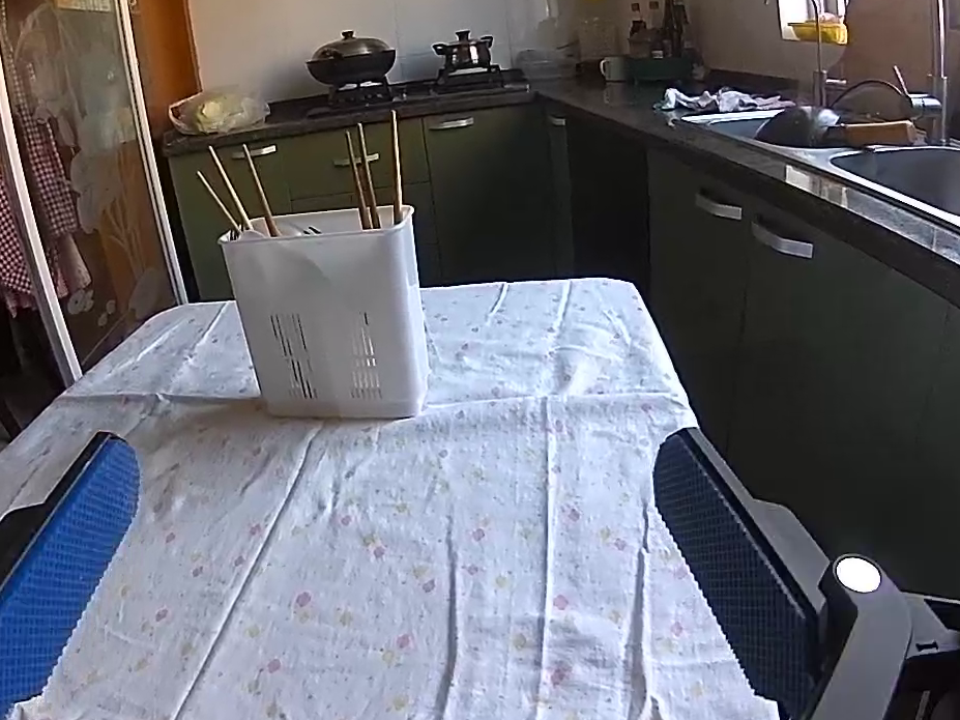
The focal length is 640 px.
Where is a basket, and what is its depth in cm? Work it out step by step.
Pixel: (327, 299)
Endpoints: (244, 326), (421, 308)
Size in the image = √((421 − 244)² + (326 − 308)²) = 178 px
Actual size ≈ 14.0 cm
Depth = focal length × actual size ÷ size in the image = 640 × 14.0 ÷ 178 = 50.3 cm
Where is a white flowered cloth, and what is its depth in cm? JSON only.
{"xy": [436, 641], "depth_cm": 28.7}
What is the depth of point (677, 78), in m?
1.841
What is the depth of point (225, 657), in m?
0.288
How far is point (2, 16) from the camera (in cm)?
117.1
